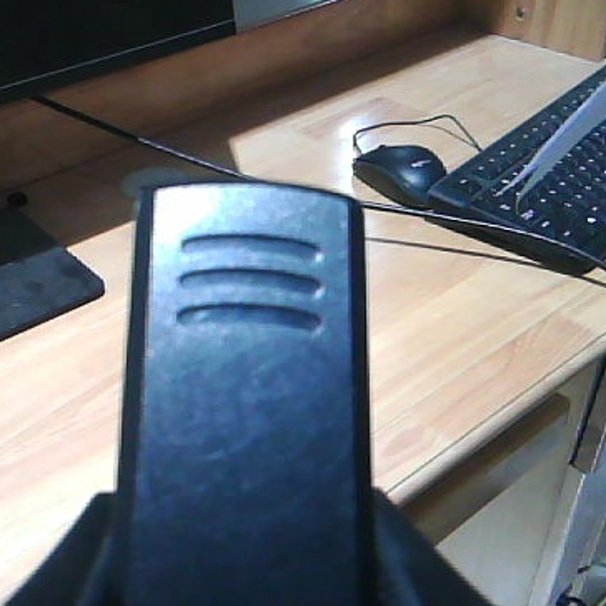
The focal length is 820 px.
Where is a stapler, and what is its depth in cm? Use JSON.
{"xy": [243, 428], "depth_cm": 10.2}
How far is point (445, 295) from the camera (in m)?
0.67
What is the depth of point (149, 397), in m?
0.10
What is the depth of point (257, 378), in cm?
10.6
